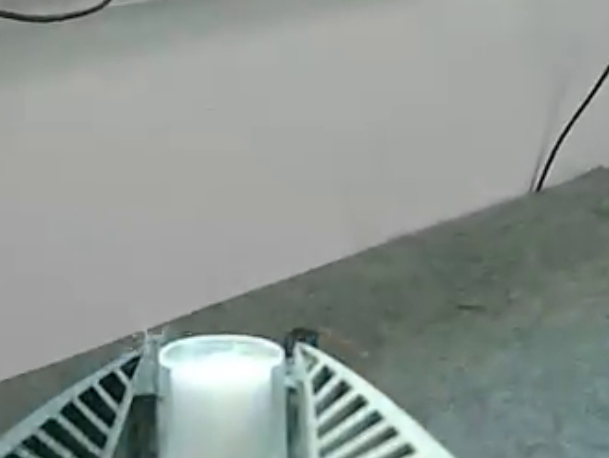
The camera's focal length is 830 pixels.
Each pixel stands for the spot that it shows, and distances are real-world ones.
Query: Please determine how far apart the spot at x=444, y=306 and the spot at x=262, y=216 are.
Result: roughly 0.147 m
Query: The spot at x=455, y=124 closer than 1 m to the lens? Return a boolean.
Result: true
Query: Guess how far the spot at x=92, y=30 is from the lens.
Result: roughly 0.450 m
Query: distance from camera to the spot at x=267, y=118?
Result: roughly 0.551 m
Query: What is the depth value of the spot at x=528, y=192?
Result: roughly 0.757 m
